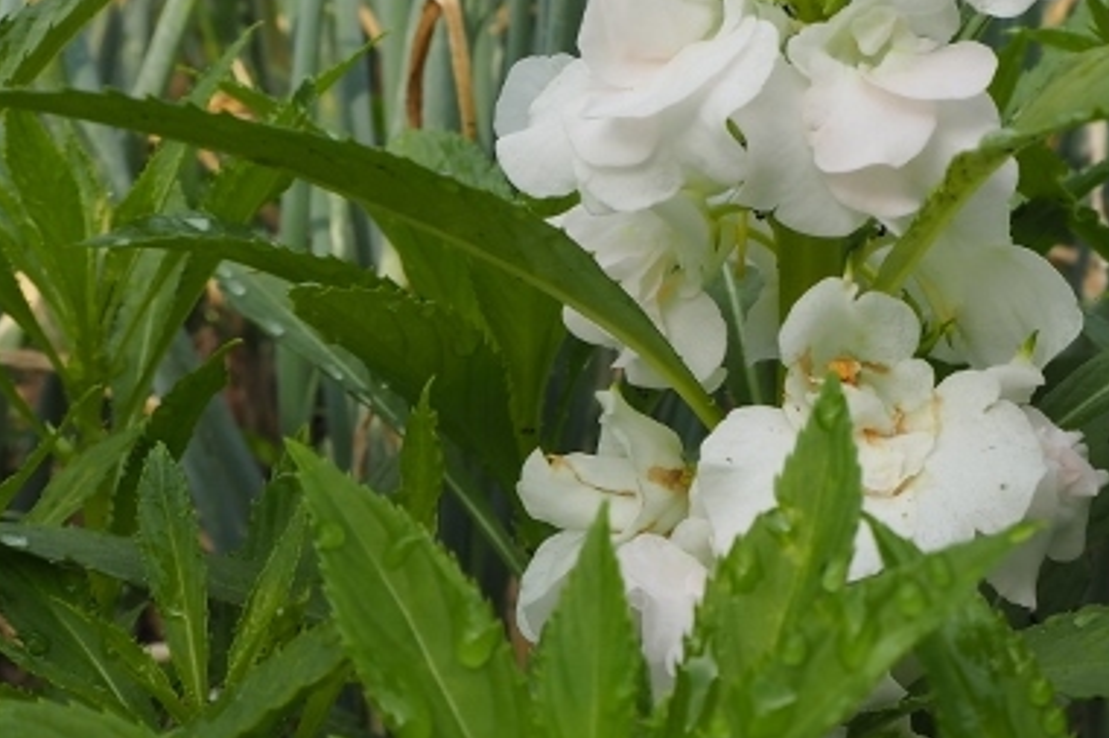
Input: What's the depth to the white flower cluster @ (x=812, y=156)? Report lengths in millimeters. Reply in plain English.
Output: Roughly 370 mm.
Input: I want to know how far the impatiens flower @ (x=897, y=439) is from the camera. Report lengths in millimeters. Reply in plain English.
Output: 382 mm, roughly.
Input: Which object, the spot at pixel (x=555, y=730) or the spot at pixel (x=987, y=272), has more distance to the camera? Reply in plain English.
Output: The spot at pixel (x=987, y=272) lies farther out.
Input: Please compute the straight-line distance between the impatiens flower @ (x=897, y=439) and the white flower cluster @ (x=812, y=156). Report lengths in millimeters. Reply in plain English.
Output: 41 mm
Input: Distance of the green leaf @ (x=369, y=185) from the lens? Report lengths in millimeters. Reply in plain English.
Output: I'd estimate 358 mm.
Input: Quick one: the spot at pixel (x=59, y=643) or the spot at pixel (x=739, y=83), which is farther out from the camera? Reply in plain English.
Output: The spot at pixel (x=59, y=643), it's more distant.
